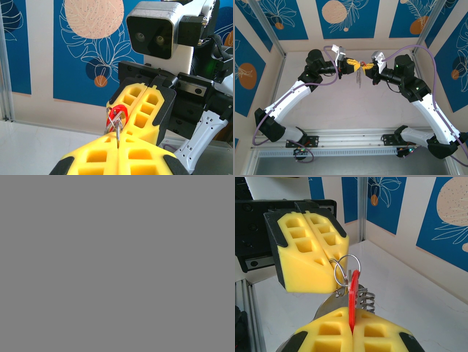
the key at (120, 110) range from camera: 10.5 cm
the spot at pixel (169, 67) range from camera: 15.6 cm
range delta the spot at pixel (204, 94) minus the spot at pixel (112, 126): 4.2 cm
the spot at pixel (56, 139) depth from viewpoint: 64.6 cm
the spot at pixel (58, 102) z distance from camera: 73.2 cm
the spot at pixel (158, 88) z distance from camera: 13.2 cm
